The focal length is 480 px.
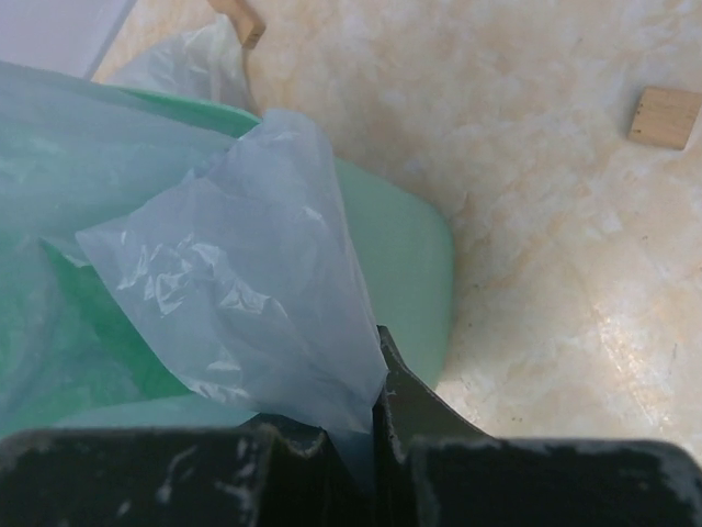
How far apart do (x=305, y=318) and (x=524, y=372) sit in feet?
0.989

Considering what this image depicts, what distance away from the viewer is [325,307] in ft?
0.325

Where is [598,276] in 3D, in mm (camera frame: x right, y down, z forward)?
(169, 9, 313)

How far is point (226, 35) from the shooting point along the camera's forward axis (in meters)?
0.433

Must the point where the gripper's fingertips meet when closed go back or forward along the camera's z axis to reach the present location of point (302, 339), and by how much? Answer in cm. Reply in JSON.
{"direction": "back", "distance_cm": 5.2}

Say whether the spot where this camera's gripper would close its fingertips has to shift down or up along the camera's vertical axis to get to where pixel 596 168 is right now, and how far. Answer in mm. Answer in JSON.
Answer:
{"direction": "up", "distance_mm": 84}

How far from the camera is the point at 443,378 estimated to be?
0.395 metres

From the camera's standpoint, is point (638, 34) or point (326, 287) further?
point (638, 34)

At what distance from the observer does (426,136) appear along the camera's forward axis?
36.9 cm

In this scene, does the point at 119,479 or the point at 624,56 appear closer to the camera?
the point at 119,479

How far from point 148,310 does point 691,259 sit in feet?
1.016

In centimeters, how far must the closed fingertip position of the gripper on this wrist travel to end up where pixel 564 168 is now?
23.4

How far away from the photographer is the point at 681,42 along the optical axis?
0.267 meters

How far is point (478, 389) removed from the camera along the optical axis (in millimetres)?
378

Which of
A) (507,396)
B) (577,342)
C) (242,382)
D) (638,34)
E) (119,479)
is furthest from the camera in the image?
(507,396)

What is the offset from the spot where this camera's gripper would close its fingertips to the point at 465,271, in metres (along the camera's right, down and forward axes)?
(0.086, -0.015, 0.220)

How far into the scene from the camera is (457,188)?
361 mm

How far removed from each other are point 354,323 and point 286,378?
18 mm

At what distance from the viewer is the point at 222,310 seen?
99mm

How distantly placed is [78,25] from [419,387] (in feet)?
2.192

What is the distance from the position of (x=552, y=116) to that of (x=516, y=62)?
0.046m

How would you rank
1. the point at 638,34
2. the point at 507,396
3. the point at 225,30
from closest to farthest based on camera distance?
the point at 638,34, the point at 507,396, the point at 225,30

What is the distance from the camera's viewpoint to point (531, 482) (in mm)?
30

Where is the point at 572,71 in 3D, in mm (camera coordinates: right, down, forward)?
(145, -126, 303)

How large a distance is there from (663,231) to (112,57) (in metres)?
0.616

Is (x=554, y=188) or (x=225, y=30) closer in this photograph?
(x=554, y=188)

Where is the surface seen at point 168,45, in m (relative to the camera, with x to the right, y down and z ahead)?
(-0.164, -0.195, 0.433)
